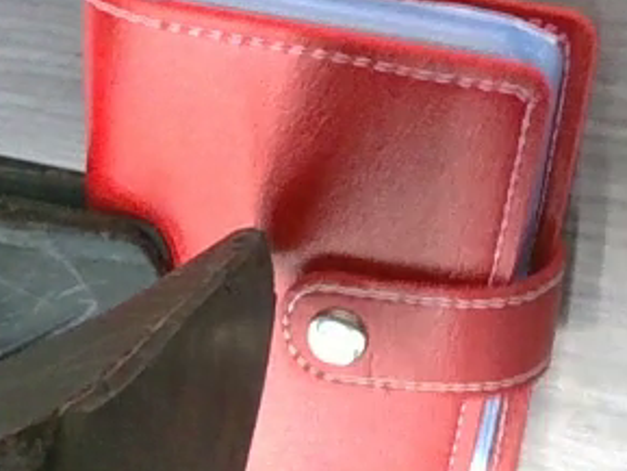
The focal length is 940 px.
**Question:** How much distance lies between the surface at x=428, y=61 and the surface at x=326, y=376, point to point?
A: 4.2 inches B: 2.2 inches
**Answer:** B

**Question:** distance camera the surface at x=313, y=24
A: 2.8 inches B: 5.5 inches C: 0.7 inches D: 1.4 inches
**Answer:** B

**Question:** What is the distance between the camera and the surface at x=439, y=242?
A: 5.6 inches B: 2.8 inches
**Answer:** A

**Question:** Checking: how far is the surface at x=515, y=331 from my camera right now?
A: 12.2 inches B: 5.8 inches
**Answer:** B

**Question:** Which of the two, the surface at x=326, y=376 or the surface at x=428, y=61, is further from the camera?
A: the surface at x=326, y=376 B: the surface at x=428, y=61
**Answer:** A

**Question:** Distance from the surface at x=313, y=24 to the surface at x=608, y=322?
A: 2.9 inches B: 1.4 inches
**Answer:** A

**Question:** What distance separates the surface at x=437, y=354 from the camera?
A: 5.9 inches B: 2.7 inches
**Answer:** A

